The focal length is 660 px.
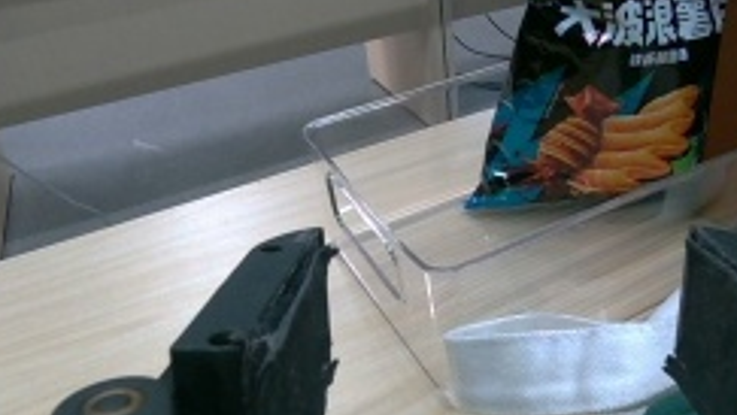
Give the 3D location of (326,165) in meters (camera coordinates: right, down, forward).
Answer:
(-0.019, -0.020, 0.322)

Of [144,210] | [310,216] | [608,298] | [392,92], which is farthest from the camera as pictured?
[392,92]

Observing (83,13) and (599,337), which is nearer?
(599,337)

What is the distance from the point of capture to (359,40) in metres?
1.64

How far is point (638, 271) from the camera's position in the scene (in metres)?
0.32

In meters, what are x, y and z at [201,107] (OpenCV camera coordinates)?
(-0.539, -0.328, 2.264)

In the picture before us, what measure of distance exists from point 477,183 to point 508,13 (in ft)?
6.14

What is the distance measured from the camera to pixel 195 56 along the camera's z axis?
4.978ft

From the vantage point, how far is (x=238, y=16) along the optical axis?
150.7 centimetres

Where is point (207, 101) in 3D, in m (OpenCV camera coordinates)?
(-0.530, -0.356, 2.309)

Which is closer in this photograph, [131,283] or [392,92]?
[131,283]

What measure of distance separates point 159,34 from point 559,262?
135.7cm

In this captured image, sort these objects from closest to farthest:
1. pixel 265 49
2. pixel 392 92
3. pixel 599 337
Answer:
pixel 599 337, pixel 265 49, pixel 392 92

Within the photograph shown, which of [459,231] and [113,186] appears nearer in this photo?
[459,231]

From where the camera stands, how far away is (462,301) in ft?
0.85

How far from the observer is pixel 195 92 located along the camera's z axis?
7.769ft

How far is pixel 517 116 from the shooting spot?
348 millimetres

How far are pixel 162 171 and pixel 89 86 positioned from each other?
0.47 metres

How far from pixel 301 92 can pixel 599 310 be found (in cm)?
204.4

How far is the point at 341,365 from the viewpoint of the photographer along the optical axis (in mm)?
311

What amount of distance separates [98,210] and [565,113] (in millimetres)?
1636

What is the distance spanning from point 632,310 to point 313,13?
54.21 inches

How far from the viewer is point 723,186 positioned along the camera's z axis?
0.29 metres
